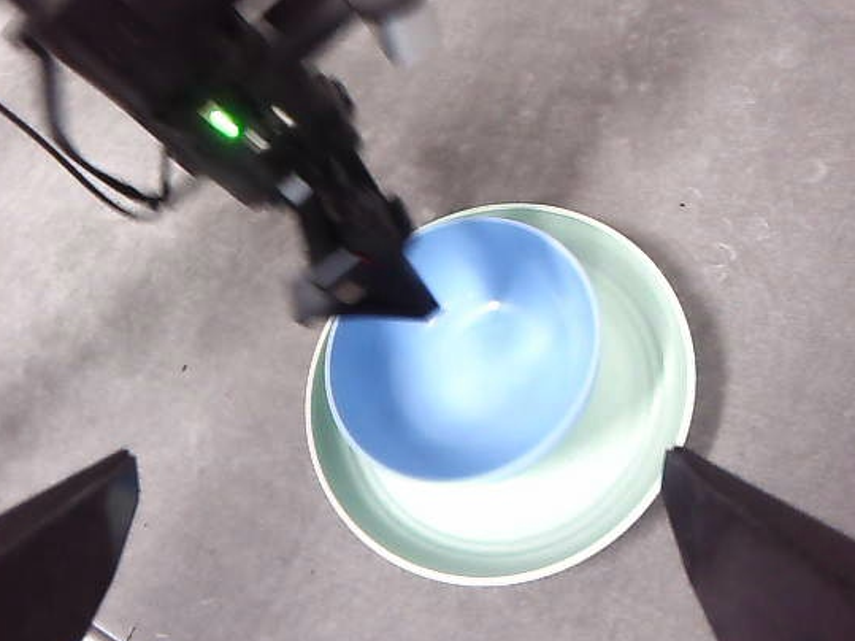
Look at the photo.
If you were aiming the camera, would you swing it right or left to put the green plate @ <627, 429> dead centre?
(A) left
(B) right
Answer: B
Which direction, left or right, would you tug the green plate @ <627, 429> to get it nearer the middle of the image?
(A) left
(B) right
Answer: A
